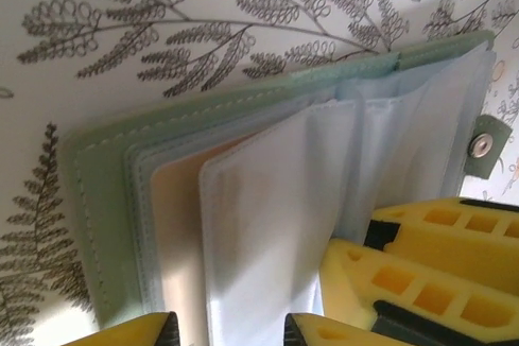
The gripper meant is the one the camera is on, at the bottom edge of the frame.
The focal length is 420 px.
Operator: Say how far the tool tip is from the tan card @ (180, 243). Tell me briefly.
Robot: The tan card @ (180, 243) lies roughly 2cm from the fingertips.
